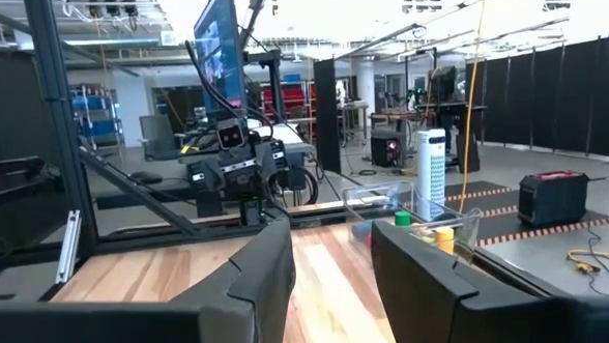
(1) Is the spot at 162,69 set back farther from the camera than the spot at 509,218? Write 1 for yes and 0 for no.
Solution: 1
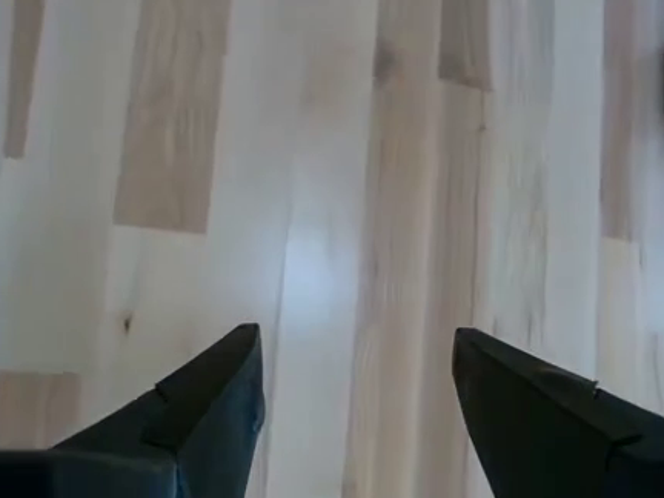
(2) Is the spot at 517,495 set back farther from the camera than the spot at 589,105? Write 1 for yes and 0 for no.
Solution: 0
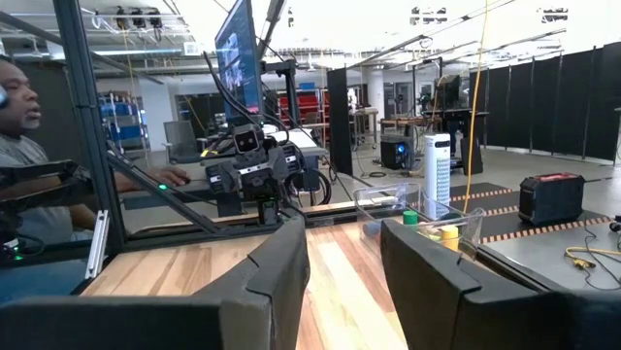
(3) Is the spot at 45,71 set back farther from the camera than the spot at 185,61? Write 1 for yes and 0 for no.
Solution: 0
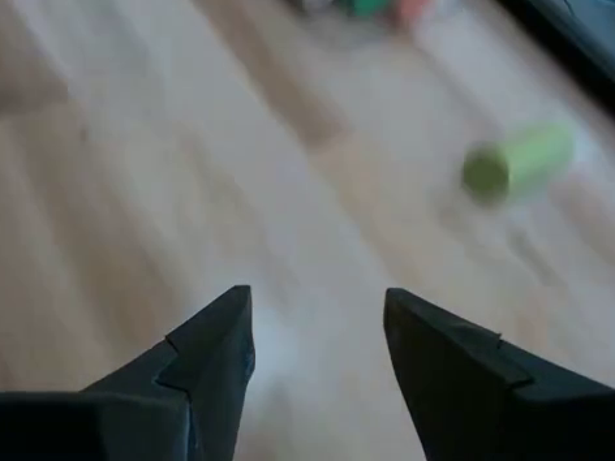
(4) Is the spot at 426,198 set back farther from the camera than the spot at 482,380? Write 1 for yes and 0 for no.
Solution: 1
